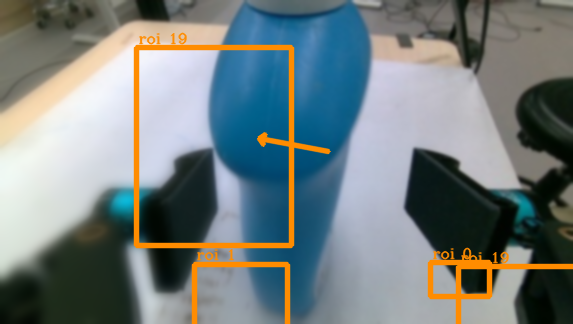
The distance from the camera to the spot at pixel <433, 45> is 48.4 cm.
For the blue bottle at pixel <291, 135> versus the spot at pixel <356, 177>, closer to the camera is the blue bottle at pixel <291, 135>.
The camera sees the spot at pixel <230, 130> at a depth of 8.4 cm.
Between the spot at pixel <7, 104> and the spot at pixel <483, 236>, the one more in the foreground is the spot at pixel <483, 236>.
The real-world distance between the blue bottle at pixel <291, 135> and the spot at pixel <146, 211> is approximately 4.2 cm.
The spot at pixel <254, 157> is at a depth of 8.3 cm.
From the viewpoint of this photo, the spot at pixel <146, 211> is 7.3 cm away.
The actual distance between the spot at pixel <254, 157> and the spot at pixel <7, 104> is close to 202.9 cm.
